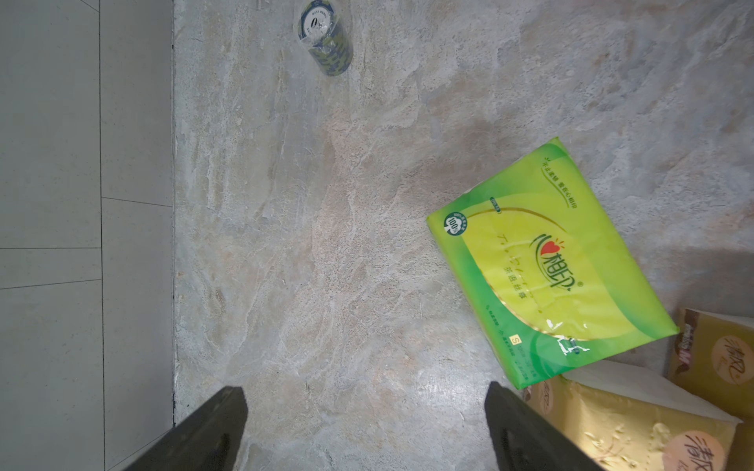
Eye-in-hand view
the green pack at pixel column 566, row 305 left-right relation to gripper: right
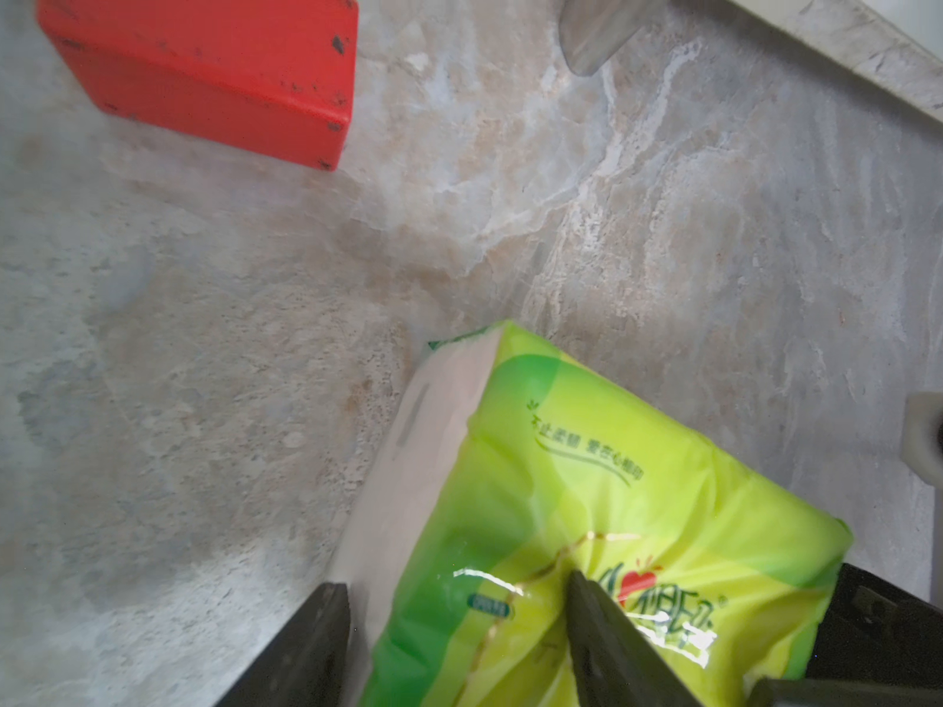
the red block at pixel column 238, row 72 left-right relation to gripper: left
